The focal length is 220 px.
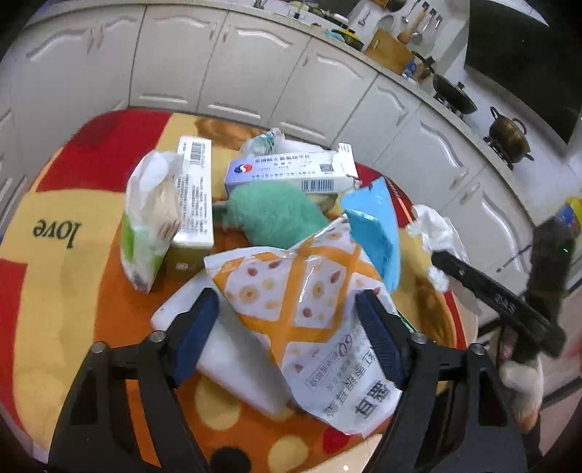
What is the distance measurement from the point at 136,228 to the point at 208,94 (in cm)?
129.3

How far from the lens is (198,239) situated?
0.381 ft

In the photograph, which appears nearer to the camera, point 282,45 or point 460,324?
point 460,324

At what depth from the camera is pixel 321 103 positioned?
1177 mm

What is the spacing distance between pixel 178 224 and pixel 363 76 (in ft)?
4.678

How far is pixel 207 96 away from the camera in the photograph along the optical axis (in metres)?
1.035

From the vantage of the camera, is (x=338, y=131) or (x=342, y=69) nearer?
(x=342, y=69)

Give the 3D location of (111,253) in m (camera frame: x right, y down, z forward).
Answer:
(-0.133, 0.012, 0.129)

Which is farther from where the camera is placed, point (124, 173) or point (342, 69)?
point (342, 69)

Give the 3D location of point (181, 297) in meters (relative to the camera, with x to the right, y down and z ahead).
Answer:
(-0.060, 0.033, 0.112)

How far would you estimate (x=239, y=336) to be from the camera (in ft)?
0.363

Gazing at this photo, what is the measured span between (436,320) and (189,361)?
28.6 centimetres

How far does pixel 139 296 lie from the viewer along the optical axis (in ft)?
0.408

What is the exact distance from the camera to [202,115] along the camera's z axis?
112.4cm

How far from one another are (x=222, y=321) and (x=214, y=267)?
0.032 meters

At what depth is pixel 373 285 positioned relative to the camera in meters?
0.114

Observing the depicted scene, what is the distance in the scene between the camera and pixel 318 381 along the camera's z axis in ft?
0.313
